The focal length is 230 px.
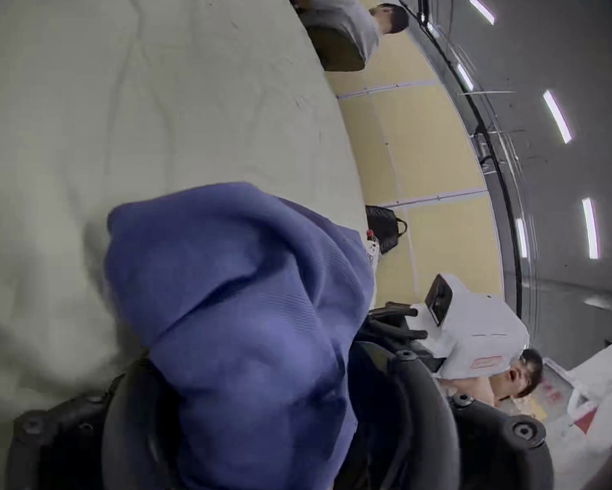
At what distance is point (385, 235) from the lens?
133.1 centimetres

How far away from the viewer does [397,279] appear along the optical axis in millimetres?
1488

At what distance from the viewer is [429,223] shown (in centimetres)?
144.4

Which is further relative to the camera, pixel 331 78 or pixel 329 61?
pixel 331 78

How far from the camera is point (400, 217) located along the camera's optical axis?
1500 mm

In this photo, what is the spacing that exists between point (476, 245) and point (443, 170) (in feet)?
1.880

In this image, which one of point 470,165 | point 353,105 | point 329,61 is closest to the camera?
point 329,61

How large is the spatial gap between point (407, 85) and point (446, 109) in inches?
14.62

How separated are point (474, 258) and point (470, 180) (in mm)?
545

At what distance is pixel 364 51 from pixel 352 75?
80.0 centimetres

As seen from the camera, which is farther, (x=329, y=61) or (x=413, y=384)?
(x=329, y=61)

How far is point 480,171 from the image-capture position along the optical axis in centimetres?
133.7

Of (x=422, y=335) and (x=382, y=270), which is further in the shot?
(x=382, y=270)

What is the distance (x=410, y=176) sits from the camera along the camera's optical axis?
1.488 metres

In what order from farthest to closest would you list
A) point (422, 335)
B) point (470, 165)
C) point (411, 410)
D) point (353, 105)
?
point (353, 105), point (470, 165), point (422, 335), point (411, 410)

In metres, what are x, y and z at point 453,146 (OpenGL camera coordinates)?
(1.110, 0.710, -1.399)

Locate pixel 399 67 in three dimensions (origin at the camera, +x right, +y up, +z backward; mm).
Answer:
(855, 1517, -1518)

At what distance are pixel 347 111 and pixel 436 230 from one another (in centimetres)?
112.2

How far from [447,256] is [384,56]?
1776mm

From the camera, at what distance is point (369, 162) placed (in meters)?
1.572

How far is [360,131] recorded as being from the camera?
1.597m

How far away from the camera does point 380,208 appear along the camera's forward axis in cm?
137.0

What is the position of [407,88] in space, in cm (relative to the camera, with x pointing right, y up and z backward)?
(86.5, 126.2, -149.8)
